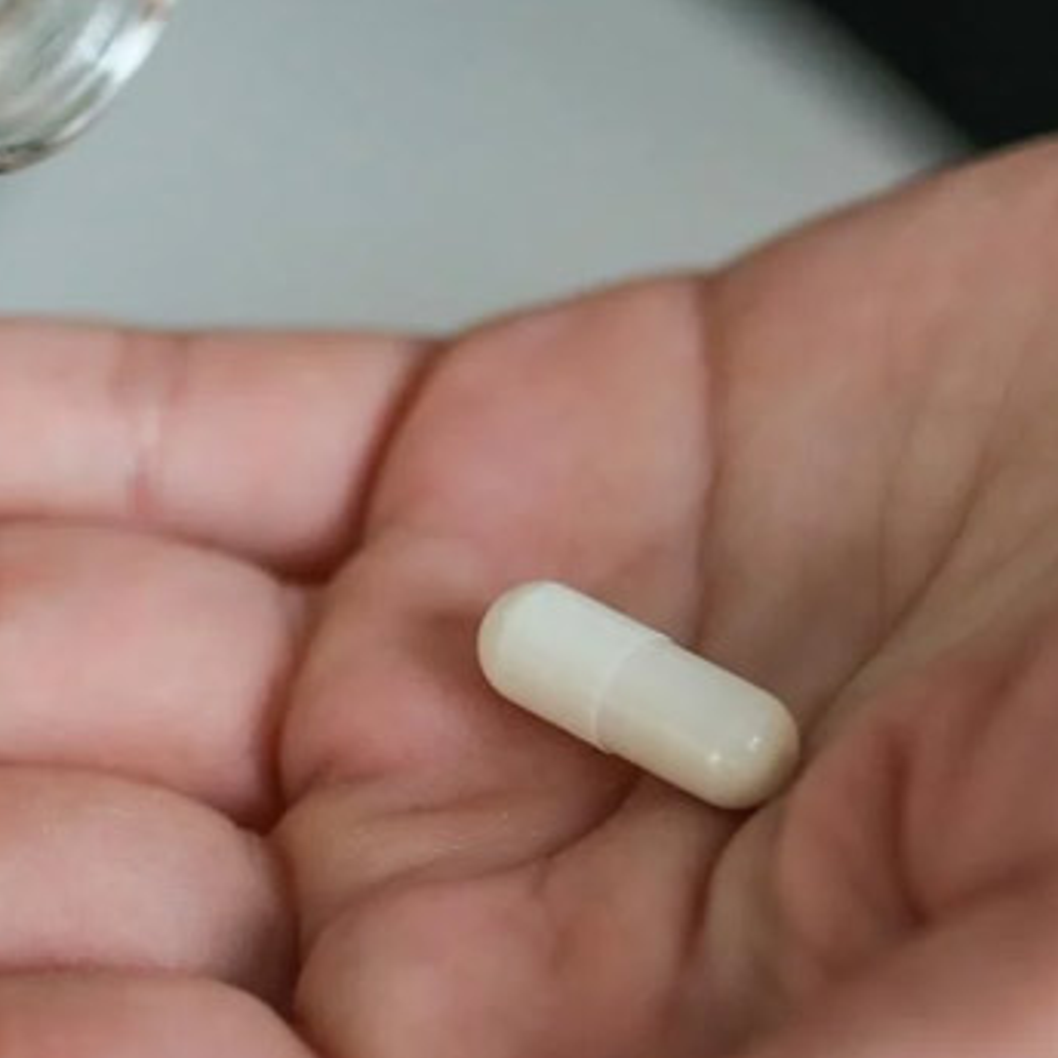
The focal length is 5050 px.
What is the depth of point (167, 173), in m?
0.41
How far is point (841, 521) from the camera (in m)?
0.31
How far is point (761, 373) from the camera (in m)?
0.32
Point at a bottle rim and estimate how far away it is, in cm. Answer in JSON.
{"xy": [112, 4], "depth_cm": 32.5}
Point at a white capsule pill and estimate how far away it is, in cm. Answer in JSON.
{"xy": [638, 696], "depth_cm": 29.3}
